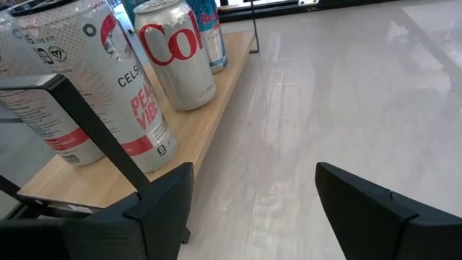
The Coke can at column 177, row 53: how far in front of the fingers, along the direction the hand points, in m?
0.17
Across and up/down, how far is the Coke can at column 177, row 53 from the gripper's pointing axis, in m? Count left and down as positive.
0.07, -0.05
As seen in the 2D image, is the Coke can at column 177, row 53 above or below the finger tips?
above
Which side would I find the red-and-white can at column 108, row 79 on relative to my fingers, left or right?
left
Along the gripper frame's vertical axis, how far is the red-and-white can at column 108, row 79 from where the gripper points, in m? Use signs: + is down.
-0.03
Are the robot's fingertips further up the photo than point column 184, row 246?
yes
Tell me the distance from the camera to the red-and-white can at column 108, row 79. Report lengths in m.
0.17
